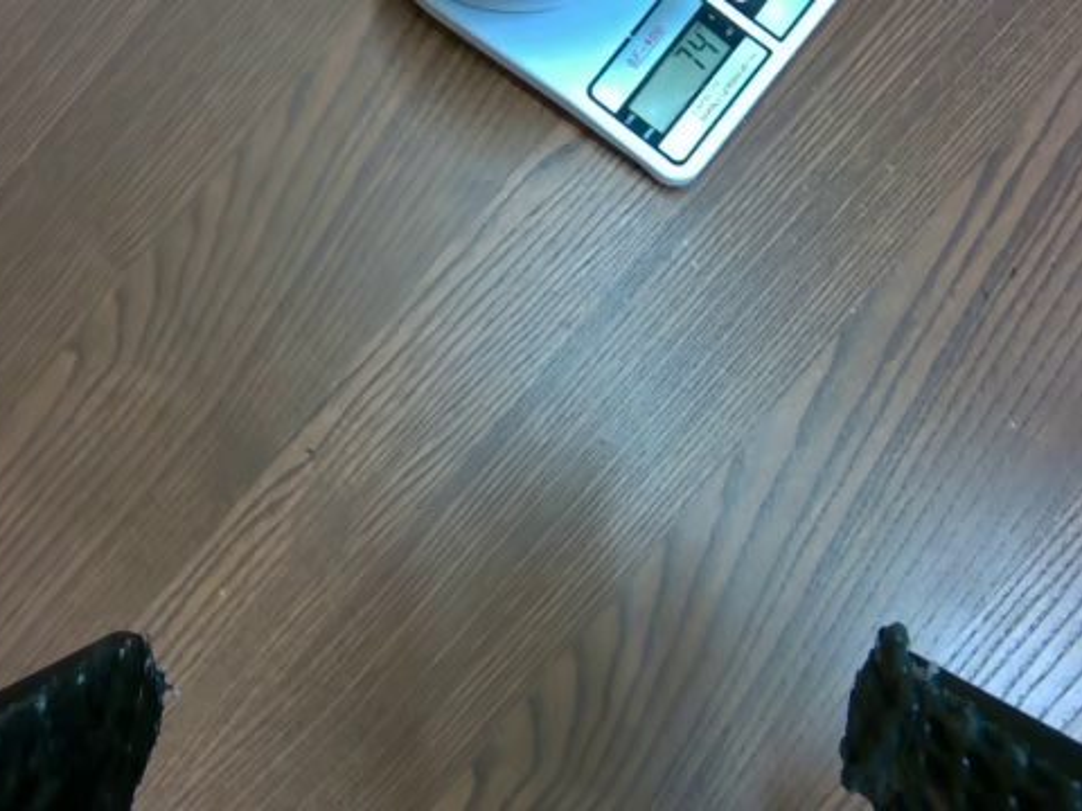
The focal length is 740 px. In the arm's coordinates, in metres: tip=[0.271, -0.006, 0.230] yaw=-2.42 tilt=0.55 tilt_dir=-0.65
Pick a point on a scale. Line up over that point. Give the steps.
Scale: pixel (659, 68)
Spot straight below the gripper: (571, 528)
Offset right in the image ≈ 0.038 m
Offset up in the image ≈ 0.207 m
Image right, in the arm's axes = (cos(yaw), sin(yaw)) = (cos(-2.42), sin(-2.42)) = (-0.751, -0.661)
Image up, in the arm's axes = (-sin(yaw), cos(yaw)) = (0.661, -0.751)
Move = offset right × image right + offset up × image up = 0.038 × (-0.751, -0.661) + 0.207 × (0.661, -0.751) = (0.108, -0.181) m
New position = tip + move = (0.271, -0.006) + (0.108, -0.181) = (0.379, -0.187) m
Length of the move = √(0.108² + (-0.181)²) = 0.211 m
Lined up already (within 0.02 m)? 0.211 ≥ 0.02, so no
